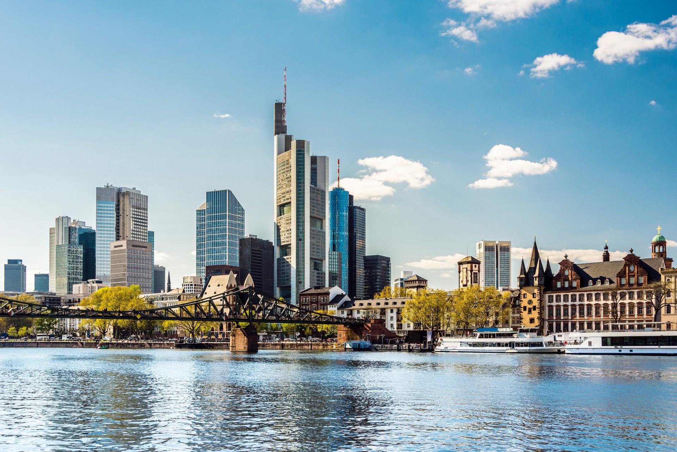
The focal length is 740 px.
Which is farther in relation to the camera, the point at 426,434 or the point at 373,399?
the point at 373,399

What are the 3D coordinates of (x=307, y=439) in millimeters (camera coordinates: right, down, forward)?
(-1710, 11971, 41688)

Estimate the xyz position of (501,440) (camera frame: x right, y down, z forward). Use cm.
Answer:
(905, 1191, 4128)

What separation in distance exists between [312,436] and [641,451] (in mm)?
17687

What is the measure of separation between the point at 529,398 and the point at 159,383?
37142 mm

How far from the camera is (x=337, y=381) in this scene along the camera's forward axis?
7825 centimetres

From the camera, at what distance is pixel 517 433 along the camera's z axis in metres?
43.4

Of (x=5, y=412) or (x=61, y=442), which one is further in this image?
(x=5, y=412)

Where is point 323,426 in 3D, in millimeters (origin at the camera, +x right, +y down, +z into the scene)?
(-955, 12509, 46312)

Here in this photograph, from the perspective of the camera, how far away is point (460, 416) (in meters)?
50.5

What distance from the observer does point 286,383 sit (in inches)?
2987

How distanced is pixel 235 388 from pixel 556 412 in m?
31.8

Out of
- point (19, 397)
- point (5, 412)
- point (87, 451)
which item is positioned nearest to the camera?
point (87, 451)

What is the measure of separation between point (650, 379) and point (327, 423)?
43763 mm

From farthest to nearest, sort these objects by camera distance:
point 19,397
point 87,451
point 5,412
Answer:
1. point 19,397
2. point 5,412
3. point 87,451

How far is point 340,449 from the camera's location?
38781mm

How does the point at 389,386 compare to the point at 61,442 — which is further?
the point at 389,386

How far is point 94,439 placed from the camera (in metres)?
41.2

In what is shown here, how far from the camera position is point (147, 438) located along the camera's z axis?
41.5 meters

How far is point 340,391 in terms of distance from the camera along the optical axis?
67.1m

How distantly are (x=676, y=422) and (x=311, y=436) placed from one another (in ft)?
77.4

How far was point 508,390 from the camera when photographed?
220 ft

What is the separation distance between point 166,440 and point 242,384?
34257mm
